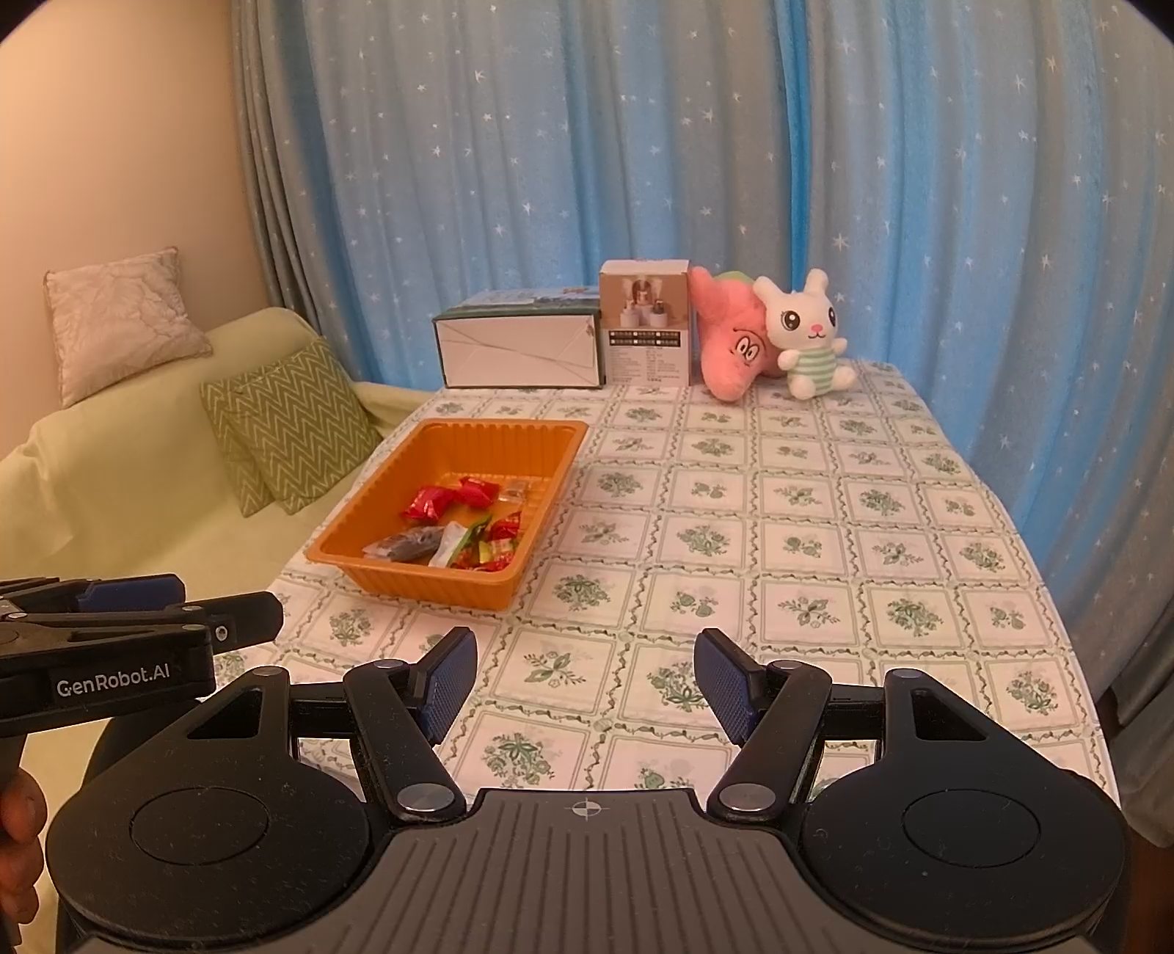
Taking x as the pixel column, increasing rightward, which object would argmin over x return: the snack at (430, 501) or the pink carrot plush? The snack.
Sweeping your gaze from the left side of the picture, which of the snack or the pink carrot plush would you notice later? The pink carrot plush.
